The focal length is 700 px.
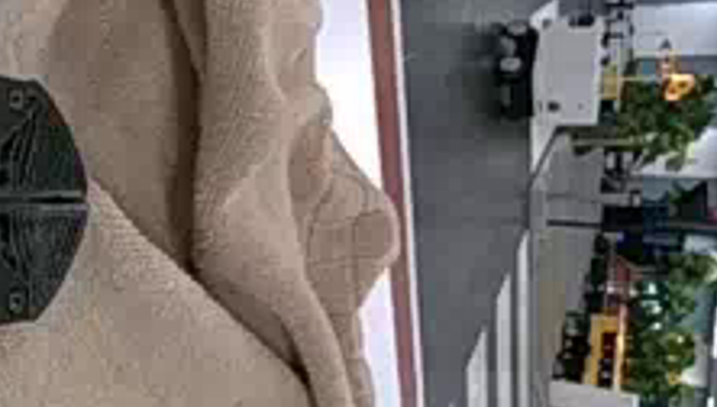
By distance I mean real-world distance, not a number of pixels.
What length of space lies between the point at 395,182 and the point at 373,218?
2.709m

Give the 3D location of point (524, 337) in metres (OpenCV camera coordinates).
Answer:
(1.493, 1.215, 6.435)

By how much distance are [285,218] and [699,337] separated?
1083.8cm

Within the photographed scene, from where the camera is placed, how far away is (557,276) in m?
8.001

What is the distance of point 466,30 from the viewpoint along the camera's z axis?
13.725ft

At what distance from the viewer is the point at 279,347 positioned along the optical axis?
1.089 ft

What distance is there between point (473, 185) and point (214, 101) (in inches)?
169.28

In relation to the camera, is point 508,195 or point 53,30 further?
point 508,195

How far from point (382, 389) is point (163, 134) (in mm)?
376

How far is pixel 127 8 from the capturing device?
25.2 cm

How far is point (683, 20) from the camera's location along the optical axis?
1217.0cm

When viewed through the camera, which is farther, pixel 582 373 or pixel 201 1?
pixel 582 373

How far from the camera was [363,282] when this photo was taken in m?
0.393

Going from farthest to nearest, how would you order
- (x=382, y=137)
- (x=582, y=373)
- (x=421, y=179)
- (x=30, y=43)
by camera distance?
(x=582, y=373) > (x=421, y=179) > (x=382, y=137) > (x=30, y=43)

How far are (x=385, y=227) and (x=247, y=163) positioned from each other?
14.5 centimetres

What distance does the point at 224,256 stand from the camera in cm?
28.1

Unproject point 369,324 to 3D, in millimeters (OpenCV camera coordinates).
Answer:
(8, 95, 554)

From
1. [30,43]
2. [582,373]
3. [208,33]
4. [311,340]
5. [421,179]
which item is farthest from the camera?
[582,373]

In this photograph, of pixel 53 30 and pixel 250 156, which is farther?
pixel 250 156

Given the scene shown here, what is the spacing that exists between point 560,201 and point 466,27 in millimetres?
4009

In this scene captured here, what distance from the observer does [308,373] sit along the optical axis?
34.3 centimetres

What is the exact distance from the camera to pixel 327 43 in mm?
453

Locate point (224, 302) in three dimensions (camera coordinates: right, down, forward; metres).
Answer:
(-0.059, 0.043, 0.304)
